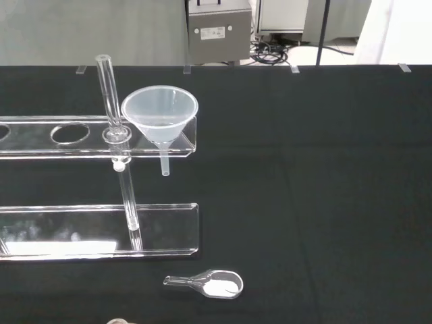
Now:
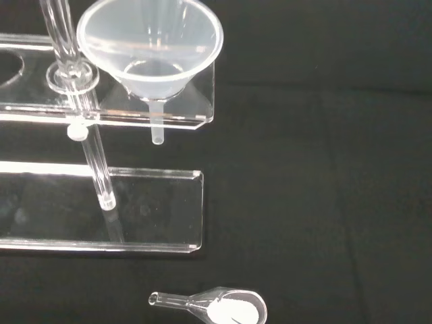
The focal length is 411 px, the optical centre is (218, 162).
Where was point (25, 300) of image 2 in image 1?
[80, 287]
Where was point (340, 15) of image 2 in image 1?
[296, 97]
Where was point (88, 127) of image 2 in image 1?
[125, 164]
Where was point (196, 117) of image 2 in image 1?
[186, 149]
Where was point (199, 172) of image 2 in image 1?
[195, 204]
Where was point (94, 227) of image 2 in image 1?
[124, 242]
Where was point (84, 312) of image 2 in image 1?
[120, 293]
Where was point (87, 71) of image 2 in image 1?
[125, 131]
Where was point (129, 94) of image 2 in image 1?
[148, 140]
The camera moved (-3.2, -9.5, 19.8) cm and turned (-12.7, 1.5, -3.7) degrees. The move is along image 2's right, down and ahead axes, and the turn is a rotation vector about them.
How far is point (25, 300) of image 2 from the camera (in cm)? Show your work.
In image 1: (80, 287)
Lens distortion: small
Without the rotation = (80, 287) rotated by (12.7, -1.5, 3.7) degrees = (69, 184)
Shift in y = 184 - 300 = -116 px
Pixels from centre = 184 - 162 = 22 px
Depth = (focal length * move down - pixels from centre * move ahead) / shift = (411 * (-9.5) - 22 * 19.8) / (-116) = (-3904.5 - 435.6) / (-116) = -4340.1 / (-116) = 37.4 cm
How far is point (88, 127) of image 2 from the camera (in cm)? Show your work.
In image 1: (125, 164)
Lens distortion: small
Without the rotation = (125, 164) rotated by (12.7, -1.5, 3.7) degrees = (114, 65)
Shift in y = 65 - 127 = -62 px
Pixels from centre = 65 - 162 = -97 px
Depth = (focal length * move down - pixels from centre * move ahead) / shift = (411 * (-9.5) - (-97) * 19.8) / (-62) = (-3904.5 - (-1920.6)) / (-62) = -1983.9 / (-62) = 32.0 cm
